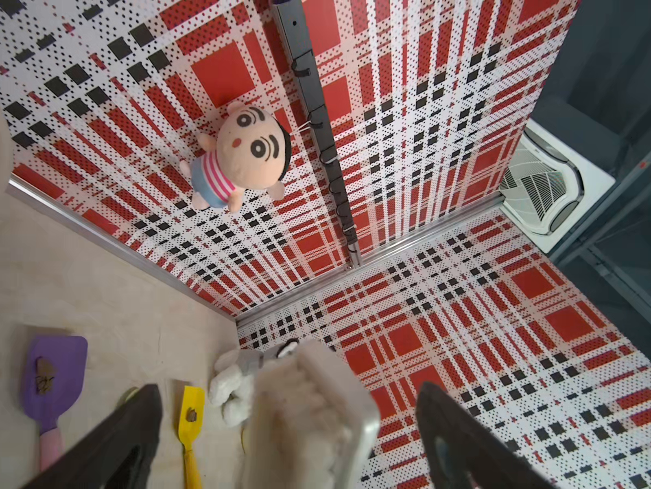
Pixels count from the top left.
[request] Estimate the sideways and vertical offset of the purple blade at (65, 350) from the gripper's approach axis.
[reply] 28.6 cm left, then 18.8 cm down
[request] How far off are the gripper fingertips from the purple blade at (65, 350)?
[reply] 39.3 cm
